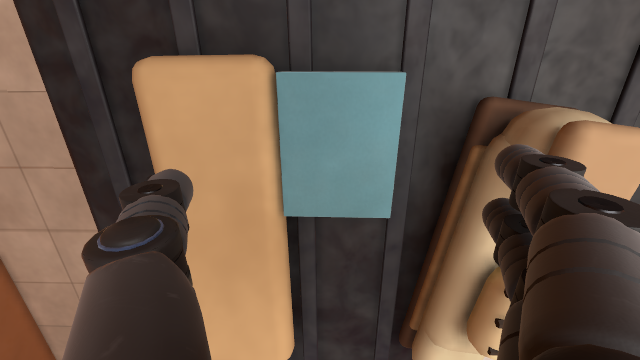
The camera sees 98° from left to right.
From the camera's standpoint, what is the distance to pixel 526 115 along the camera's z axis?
0.763 feet

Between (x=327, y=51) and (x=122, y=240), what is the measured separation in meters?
0.23

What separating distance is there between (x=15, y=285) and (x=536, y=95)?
84.88 inches

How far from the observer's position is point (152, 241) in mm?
87

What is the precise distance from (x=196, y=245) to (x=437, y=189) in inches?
10.60

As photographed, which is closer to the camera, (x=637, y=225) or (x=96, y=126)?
(x=637, y=225)

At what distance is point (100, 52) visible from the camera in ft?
0.88

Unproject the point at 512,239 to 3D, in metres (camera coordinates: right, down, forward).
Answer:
(0.083, 0.026, 0.121)

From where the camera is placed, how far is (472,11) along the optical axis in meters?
0.24

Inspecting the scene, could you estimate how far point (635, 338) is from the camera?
41 mm

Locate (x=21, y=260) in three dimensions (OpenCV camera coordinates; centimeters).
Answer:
(-142.5, 38.4, 133.8)

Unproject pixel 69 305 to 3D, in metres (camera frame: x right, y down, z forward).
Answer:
(-1.289, 0.646, 1.441)

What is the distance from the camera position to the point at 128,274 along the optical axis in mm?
72

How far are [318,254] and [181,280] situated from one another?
28.2cm

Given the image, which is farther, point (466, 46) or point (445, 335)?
point (445, 335)

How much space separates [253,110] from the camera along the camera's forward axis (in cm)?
24.5

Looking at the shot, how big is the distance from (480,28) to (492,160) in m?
0.12

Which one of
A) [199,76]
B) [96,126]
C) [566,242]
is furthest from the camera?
[96,126]

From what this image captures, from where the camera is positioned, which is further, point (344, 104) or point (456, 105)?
point (456, 105)

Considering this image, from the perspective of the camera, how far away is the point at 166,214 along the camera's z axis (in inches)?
4.26

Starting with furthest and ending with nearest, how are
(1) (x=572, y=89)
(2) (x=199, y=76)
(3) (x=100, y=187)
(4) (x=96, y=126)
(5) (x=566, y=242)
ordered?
(3) (x=100, y=187), (4) (x=96, y=126), (1) (x=572, y=89), (2) (x=199, y=76), (5) (x=566, y=242)

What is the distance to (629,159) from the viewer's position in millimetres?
185

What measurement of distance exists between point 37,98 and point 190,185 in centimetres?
135.2
